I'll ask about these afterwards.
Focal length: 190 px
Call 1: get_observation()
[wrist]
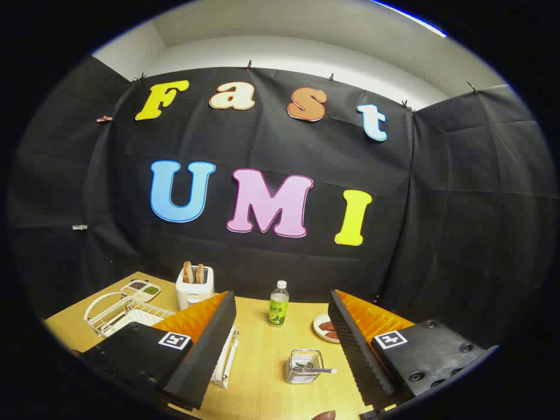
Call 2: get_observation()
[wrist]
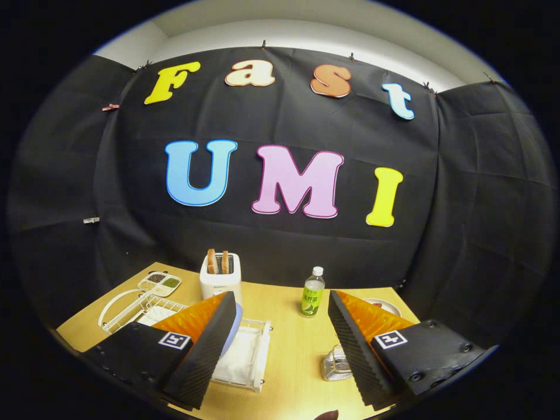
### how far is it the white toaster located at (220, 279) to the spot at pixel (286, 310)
Best guess: 10.4 inches.

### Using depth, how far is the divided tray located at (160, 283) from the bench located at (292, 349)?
Close to 21.1 inches.

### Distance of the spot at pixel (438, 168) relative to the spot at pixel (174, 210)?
Straight line: 52.8 inches.

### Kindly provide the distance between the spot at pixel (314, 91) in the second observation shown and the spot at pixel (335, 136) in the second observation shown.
Close to 10.4 inches.

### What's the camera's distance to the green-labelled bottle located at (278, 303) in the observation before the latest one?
Looks like 20.9 inches.

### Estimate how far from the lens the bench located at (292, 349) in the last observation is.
Roughly 14.8 inches from the viewpoint.

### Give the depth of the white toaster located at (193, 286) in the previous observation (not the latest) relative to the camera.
The white toaster located at (193, 286) in the previous observation (not the latest) sits about 19.9 inches away.

